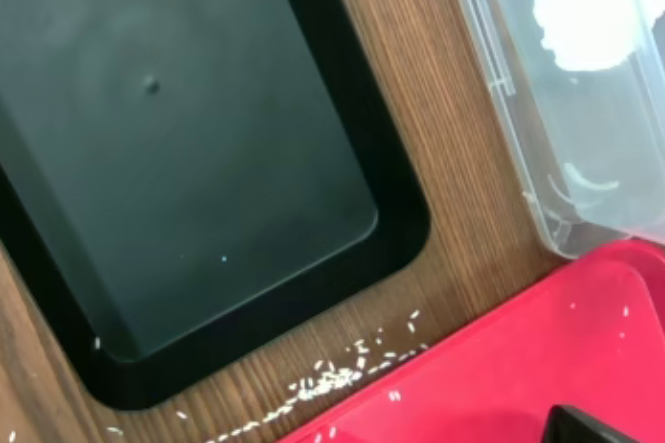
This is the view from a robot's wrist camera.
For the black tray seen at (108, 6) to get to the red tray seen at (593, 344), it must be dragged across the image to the right.
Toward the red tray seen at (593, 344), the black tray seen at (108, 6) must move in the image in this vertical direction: down.
